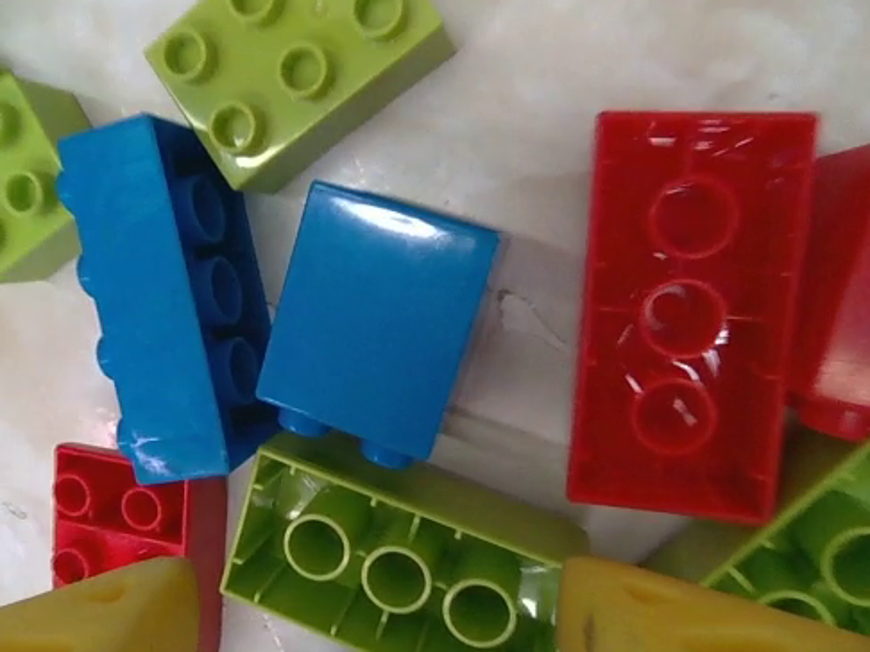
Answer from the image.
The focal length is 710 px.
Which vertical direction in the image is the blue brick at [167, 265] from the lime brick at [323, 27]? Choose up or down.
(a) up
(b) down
b
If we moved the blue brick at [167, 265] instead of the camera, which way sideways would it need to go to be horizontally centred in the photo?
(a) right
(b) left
a
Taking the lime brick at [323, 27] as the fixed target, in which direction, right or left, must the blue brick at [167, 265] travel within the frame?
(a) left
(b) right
b
